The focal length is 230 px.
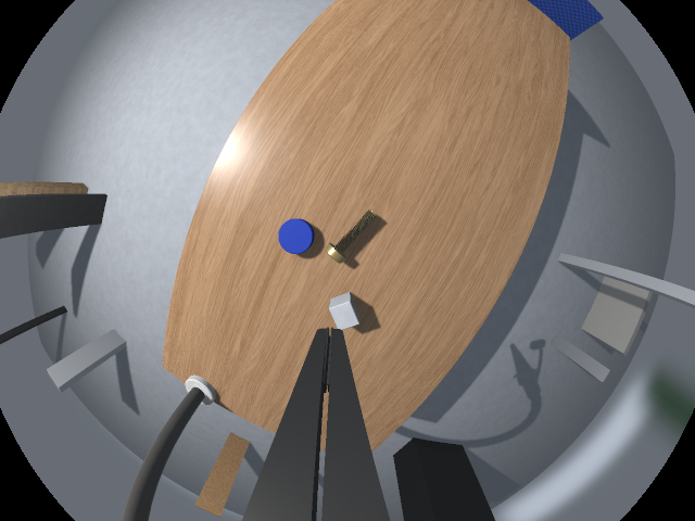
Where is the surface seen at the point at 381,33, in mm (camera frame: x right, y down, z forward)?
(72, -481, 327)

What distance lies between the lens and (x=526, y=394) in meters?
1.263

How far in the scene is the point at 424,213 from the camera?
397 mm

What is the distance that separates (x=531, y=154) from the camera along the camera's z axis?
369mm

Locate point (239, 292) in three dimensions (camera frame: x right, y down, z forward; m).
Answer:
(-0.212, 0.063, 0.425)

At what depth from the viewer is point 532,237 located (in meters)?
1.051

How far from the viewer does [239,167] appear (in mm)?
383

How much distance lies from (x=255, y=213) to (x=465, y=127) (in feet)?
1.420

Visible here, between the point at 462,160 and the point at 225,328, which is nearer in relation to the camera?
the point at 462,160

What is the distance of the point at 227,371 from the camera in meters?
0.461

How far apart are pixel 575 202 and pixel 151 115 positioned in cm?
282.4

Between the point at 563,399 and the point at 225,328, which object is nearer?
the point at 225,328

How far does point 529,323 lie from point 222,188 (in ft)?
5.521

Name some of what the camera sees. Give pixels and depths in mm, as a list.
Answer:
- bolt (350,238): 379 mm
- cylinder (295,236): 383 mm
- block (344,312): 376 mm

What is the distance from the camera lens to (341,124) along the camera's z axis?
1.213ft

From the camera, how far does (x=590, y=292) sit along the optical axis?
111.6 centimetres

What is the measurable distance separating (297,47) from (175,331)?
27.49 inches

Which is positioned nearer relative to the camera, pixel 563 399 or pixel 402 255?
pixel 402 255
